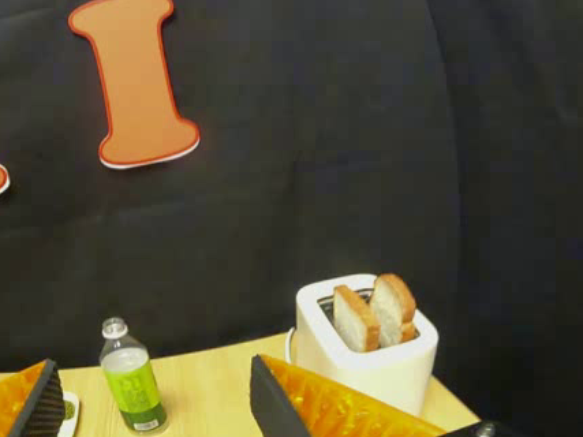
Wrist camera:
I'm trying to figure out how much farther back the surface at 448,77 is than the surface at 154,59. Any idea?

168mm

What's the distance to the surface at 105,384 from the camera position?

631mm

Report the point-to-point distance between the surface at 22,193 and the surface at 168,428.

476mm

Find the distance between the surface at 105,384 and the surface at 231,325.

254mm

